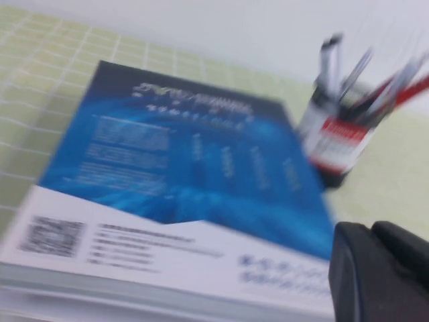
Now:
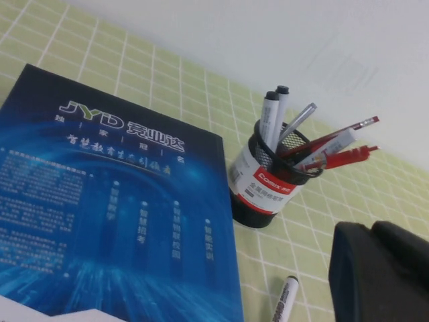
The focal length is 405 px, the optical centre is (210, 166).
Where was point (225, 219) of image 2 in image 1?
[303, 159]
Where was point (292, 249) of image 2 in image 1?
[375, 203]
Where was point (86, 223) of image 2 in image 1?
[178, 163]
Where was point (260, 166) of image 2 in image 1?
[327, 115]
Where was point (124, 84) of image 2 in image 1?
hidden
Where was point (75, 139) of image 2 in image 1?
[154, 107]
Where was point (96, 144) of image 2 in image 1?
[173, 110]
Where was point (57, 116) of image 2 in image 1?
[135, 93]
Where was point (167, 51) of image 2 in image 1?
[214, 59]
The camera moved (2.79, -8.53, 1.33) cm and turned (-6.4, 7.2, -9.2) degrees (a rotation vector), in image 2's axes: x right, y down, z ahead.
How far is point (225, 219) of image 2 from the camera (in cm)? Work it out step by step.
Match in image 1: (303, 159)
Lens distortion: small
Corrected for the turn = (303, 159) rotated by (6.4, -7.2, 9.2) degrees = (255, 125)
Disparity in y = 125 − 219 = -94 px
Pixels from centre = 125 − 166 = -41 px
Depth = (focal length × move down − pixels from centre × move ahead) ÷ disparity = (405 × (-8.53) − (-41) × 1.33) ÷ (-94) = (-3454.65 − (-54.53)) ÷ (-94) = -3400.12 ÷ (-94) = 36.2 cm
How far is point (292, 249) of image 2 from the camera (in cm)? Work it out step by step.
Match in image 1: (375, 203)
Lens distortion: small
Corrected for the turn = (375, 203) rotated by (6.4, -7.2, 9.2) degrees = (313, 178)
Disparity in y = 178 − 249 = -71 px
Pixels from centre = 178 − 166 = 12 px
Depth = (focal length × move down − pixels from centre × move ahead) ÷ disparity = (405 × (-8.53) − 12 × 1.33) ÷ (-71) = (-3454.65 − 15.96) ÷ (-71) = -3470.61 ÷ (-71) = 48.9 cm
